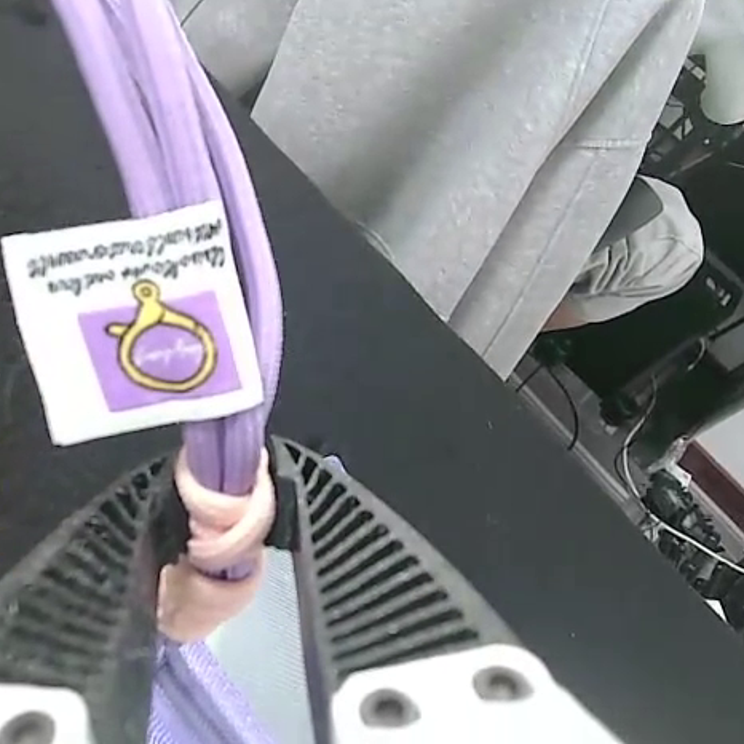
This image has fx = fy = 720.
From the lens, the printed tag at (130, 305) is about 100 mm away.
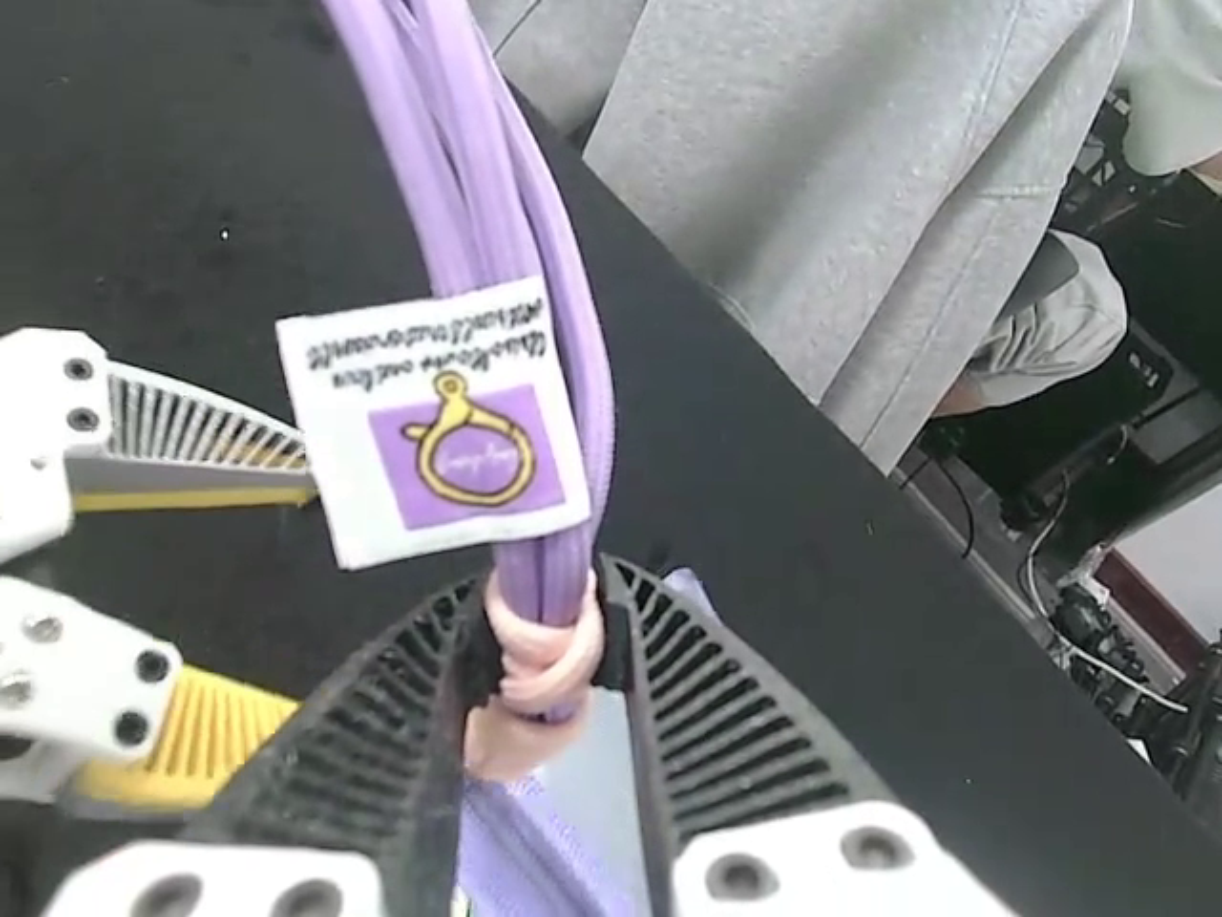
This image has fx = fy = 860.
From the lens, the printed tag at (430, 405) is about 99 mm away.
